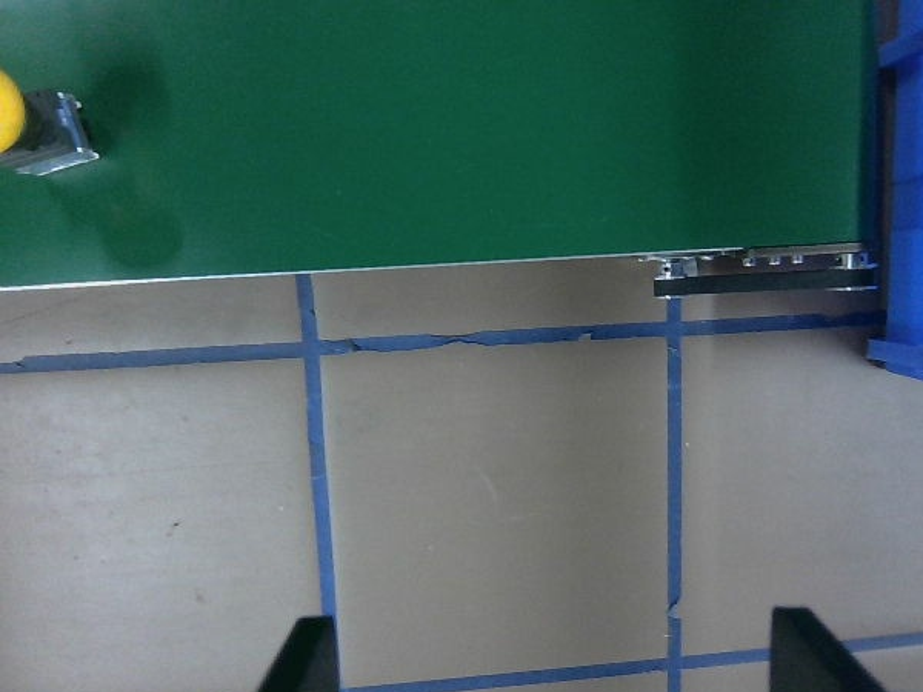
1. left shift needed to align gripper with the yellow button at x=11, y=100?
yes
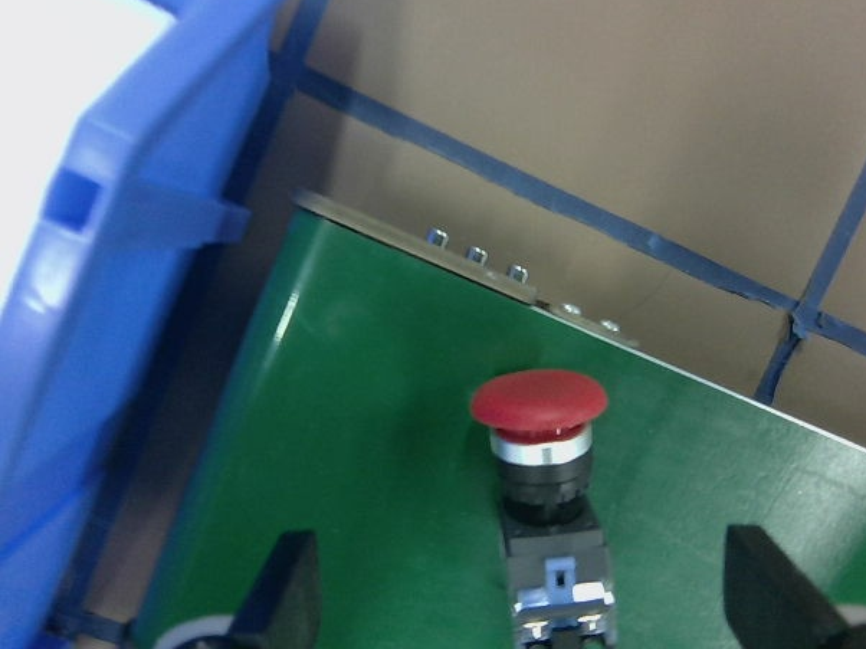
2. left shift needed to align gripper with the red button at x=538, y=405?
no
